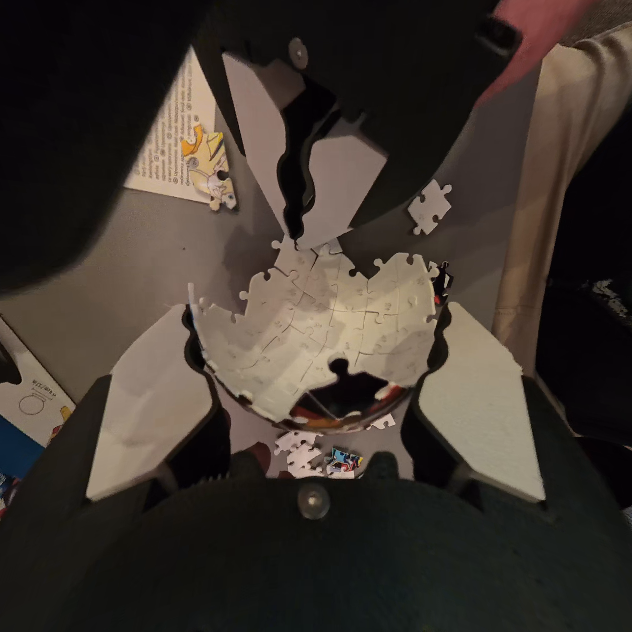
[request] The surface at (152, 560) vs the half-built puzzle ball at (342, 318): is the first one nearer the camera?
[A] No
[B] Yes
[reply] B
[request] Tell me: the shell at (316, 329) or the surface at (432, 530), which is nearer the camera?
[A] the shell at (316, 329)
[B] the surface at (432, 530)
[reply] B
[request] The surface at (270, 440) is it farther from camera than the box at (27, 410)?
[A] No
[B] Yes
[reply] B
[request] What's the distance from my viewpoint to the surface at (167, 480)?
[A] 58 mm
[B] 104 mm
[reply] A
